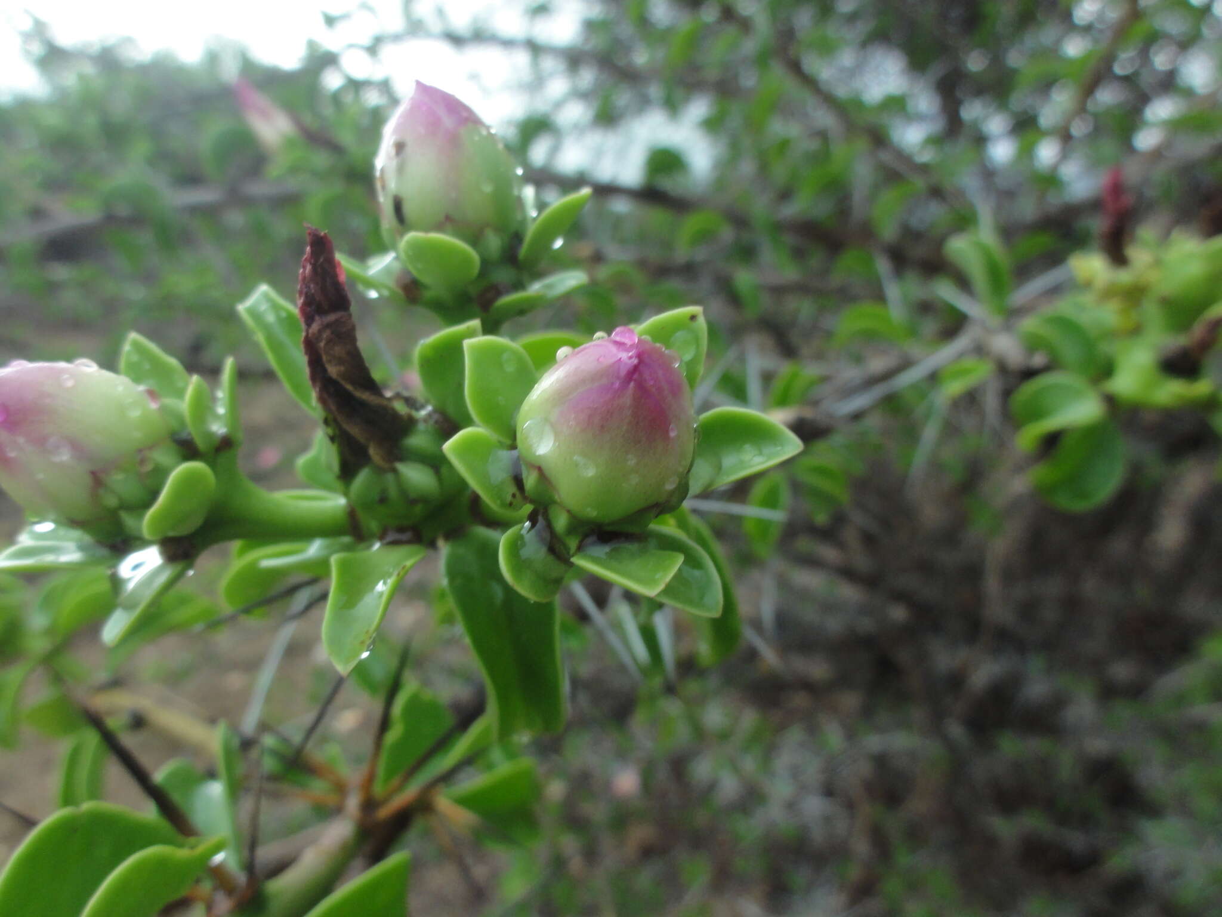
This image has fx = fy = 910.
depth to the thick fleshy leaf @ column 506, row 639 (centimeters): 10.4
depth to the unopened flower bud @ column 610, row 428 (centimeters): 8.0
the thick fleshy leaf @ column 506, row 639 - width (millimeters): 10
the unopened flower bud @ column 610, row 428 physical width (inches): 0.7
